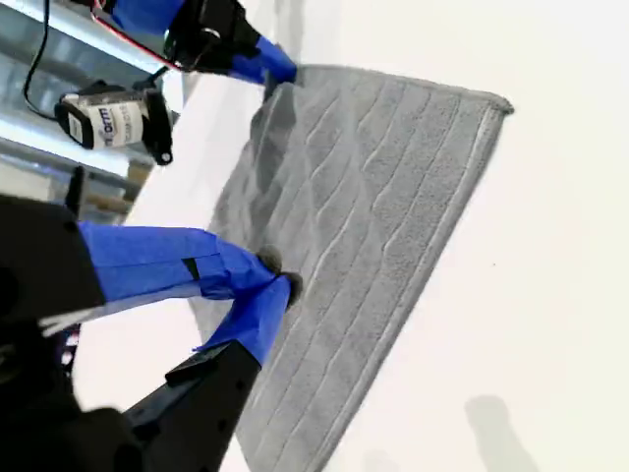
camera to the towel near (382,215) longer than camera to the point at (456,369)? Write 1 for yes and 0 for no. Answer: 1
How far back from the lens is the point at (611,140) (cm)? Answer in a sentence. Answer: The estimated depth of the point at (611,140) from the camera is 17.7 cm.
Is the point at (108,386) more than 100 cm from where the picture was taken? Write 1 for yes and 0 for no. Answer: 0
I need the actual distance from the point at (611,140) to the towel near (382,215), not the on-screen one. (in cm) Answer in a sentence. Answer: The vector from the point at (611,140) to the towel near (382,215) has a length of 11.7 cm.
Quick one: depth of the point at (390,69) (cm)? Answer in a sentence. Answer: The camera sees the point at (390,69) at a depth of 29.3 cm.
